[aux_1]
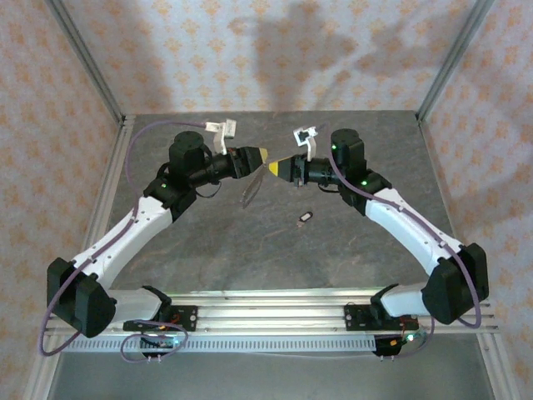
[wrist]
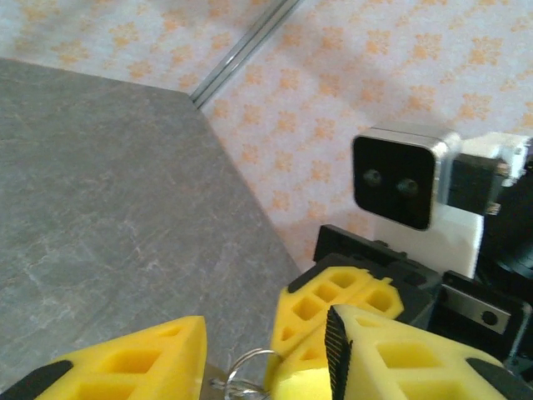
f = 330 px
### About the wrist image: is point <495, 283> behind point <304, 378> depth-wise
yes

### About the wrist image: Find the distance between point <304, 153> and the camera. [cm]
75.7 cm

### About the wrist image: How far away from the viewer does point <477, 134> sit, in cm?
59.1 cm

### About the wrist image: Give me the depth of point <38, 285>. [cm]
35.0 cm

